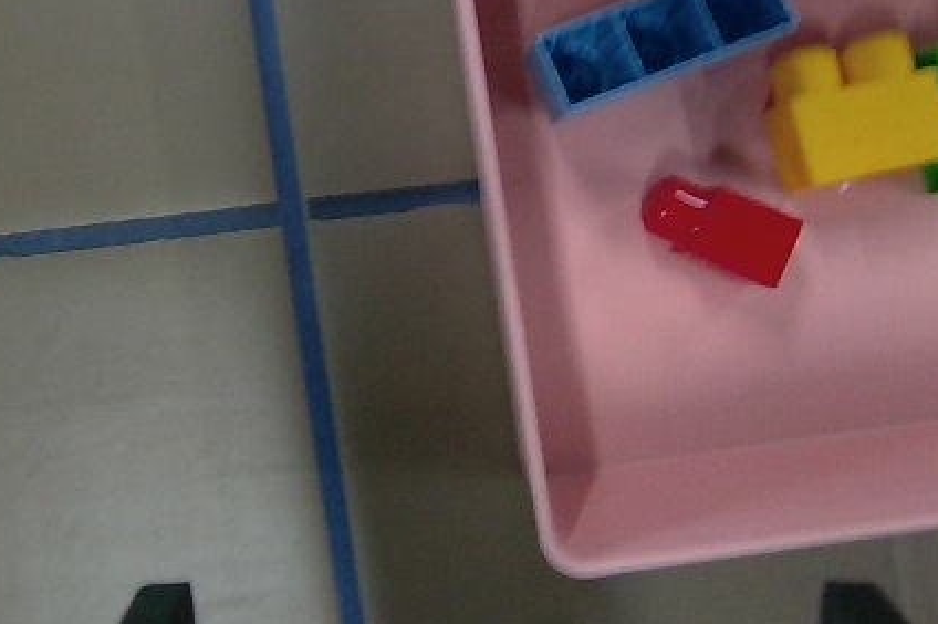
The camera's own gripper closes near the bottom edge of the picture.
Question: Tell me how far the end effector's fingertips are from the blue block @ (618, 49). Give it in m.
Answer: 0.280 m.

Question: is the red block @ (722, 226) left of the jaws
Yes or no?
Answer: No.

Question: If the end effector should aim straight at the yellow block @ (855, 116), what in-plane move is needed? Give it in m.
Answer: 0.155 m to the right, then 0.074 m up.

Question: Estimate the camera's range to the red block @ (722, 226). Give it in m.
Answer: 0.412 m.

Question: Forward gap along the gripper's pointing direction between gripper tips and the yellow block @ (855, 116)? Give it in m.
Answer: 0.264 m.

